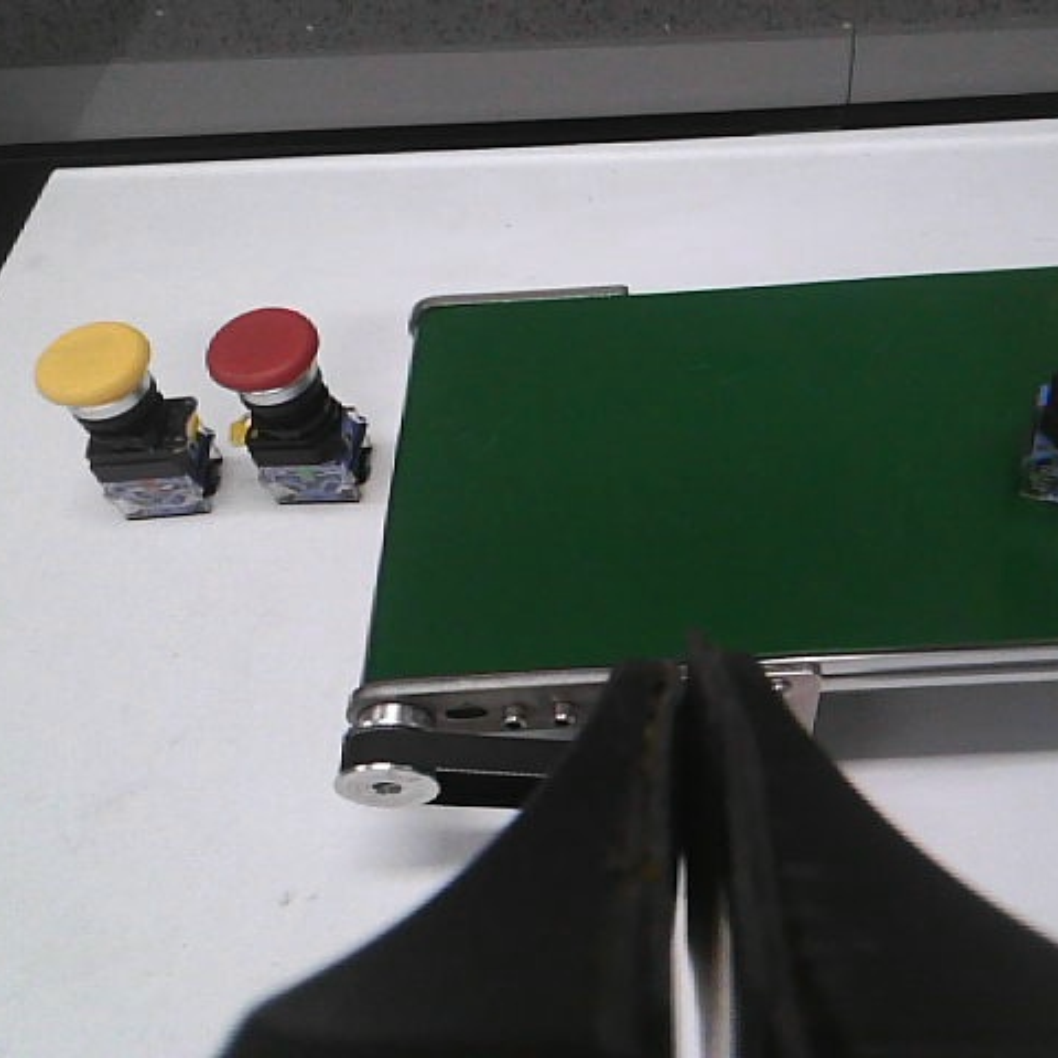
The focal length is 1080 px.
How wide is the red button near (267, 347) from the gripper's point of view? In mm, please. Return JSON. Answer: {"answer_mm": 37}
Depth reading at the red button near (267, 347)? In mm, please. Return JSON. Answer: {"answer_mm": 376}
